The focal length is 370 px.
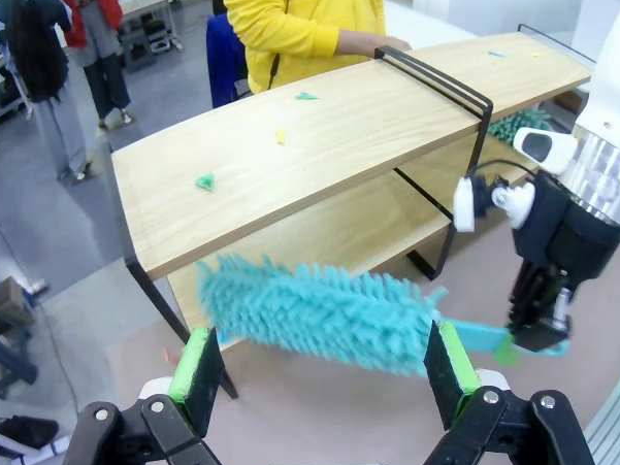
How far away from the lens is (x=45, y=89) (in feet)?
5.533

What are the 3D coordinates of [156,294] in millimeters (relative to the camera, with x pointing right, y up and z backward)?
(-132, -53, -299)

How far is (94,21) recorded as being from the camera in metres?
1.952

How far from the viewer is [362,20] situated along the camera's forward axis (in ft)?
2.523

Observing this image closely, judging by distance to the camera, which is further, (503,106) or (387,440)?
(387,440)

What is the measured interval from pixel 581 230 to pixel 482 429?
0.225m

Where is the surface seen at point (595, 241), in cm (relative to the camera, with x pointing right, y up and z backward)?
(21.5, -0.7, -22.4)

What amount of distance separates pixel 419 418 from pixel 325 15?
2.641 feet

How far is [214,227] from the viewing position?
309mm

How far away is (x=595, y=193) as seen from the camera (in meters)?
0.215

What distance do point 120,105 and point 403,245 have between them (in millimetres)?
2786

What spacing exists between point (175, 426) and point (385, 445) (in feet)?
1.623

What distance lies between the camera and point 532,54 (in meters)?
0.543

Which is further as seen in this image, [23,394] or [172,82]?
[172,82]

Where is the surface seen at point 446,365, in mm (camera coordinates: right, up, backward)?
(45, -45, -114)

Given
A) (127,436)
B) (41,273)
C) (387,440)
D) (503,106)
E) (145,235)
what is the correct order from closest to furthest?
(127,436) → (145,235) → (503,106) → (387,440) → (41,273)

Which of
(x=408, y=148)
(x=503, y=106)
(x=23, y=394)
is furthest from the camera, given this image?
(x=23, y=394)

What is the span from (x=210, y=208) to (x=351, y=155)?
0.473 ft

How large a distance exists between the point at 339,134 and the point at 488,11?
1.968 metres

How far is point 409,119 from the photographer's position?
39.9 cm

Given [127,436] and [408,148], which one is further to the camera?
[408,148]

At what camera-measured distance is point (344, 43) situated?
70.7 centimetres

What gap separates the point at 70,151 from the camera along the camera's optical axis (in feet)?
6.992
